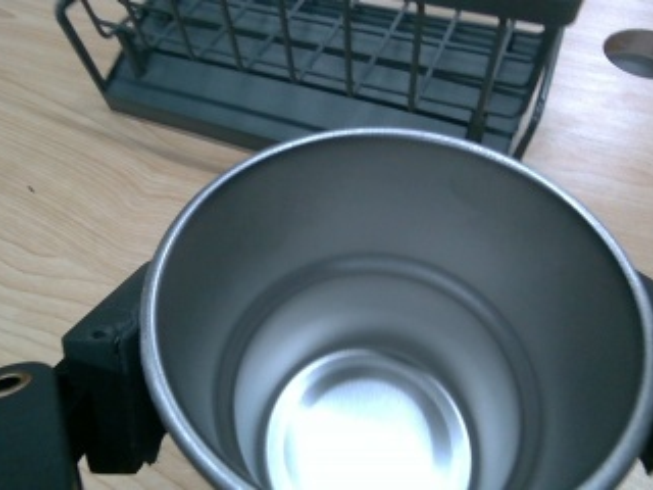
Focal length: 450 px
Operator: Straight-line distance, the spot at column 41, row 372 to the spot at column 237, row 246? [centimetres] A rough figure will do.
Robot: 4 centimetres
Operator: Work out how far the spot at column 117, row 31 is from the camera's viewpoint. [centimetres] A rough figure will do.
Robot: 23 centimetres
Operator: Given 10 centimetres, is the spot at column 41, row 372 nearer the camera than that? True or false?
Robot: True
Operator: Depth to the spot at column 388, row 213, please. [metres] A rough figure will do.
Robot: 0.10 metres
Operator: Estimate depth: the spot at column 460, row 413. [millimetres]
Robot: 107 millimetres
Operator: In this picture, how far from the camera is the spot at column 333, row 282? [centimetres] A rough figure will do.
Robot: 11 centimetres
